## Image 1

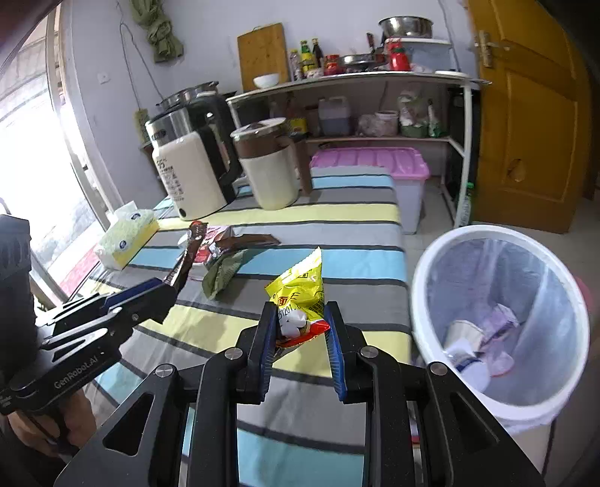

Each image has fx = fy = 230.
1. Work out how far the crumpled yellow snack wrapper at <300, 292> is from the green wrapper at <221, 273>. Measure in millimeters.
163 mm.
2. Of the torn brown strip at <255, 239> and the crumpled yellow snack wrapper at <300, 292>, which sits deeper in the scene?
The torn brown strip.
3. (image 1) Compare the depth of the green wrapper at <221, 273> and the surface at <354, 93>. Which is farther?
The surface at <354, 93>.
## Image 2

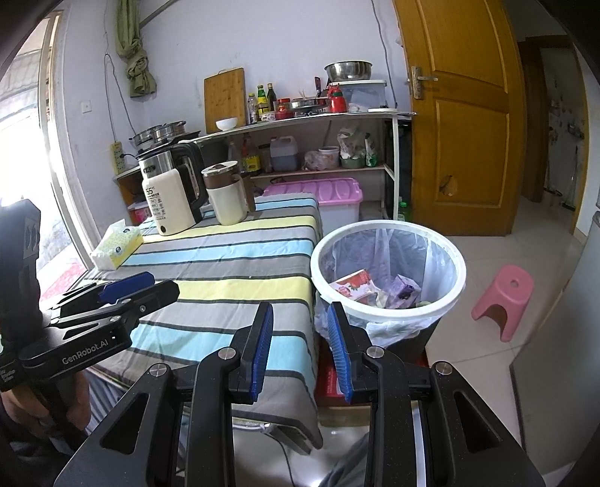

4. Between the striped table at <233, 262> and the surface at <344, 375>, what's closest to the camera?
The surface at <344, 375>.
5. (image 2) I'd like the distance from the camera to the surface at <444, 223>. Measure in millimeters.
1181 mm.
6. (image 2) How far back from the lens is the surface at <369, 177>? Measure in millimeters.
1420 mm.
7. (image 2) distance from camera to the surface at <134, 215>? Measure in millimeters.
1367 mm.
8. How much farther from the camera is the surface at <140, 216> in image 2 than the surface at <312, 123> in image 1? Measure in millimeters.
229 mm.
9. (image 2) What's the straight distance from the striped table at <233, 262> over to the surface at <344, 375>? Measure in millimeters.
340 mm.
